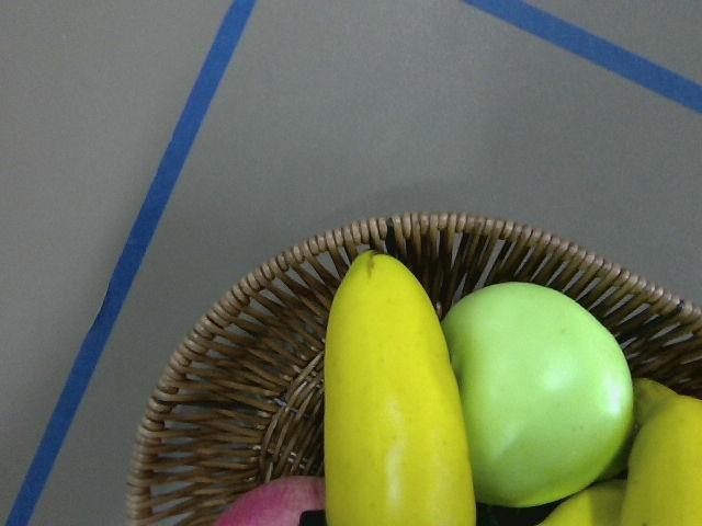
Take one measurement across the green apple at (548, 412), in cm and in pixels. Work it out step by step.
Real size ≈ 6.5 cm
Opposite edges: (523, 283), (565, 496)
Size in pixels = √((565 − 523)² + (496 − 283)²) = 217 px
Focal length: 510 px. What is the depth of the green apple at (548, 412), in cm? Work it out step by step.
Distance = focal length × real size / size in pixels = 510 × 6.5 / 217 = 15.3 cm
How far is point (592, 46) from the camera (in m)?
0.214
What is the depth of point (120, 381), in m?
0.238
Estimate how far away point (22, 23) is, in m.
0.230
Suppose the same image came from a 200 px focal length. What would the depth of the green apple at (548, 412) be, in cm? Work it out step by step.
Distance = focal length × real size / size in pixels = 200 × 6.5 / 217 = 6.0 cm
